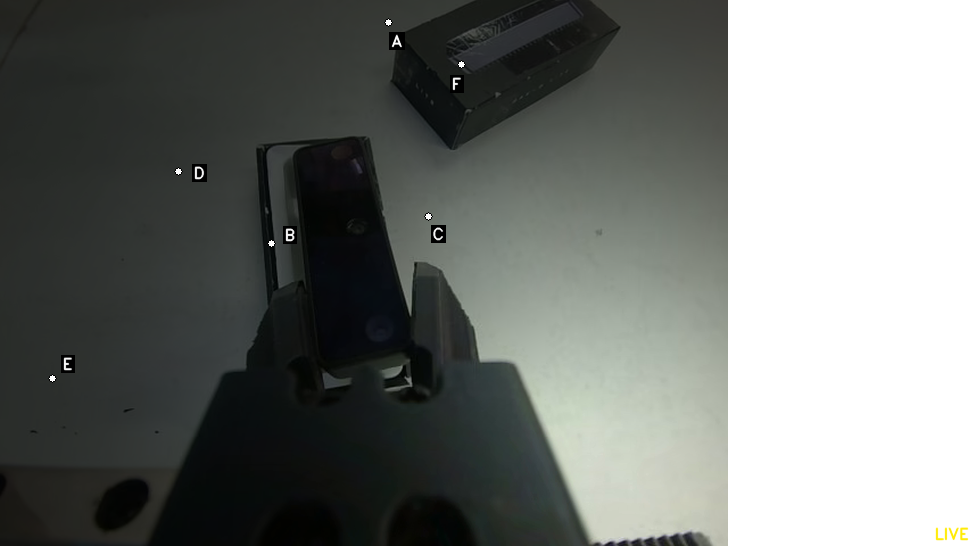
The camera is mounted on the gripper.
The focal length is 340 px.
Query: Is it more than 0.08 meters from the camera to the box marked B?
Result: Yes
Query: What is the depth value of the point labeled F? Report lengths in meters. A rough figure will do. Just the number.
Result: 0.17
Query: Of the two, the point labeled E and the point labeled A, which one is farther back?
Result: point labeled A
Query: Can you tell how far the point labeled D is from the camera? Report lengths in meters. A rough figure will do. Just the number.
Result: 0.16
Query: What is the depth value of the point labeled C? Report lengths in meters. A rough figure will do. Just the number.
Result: 0.17
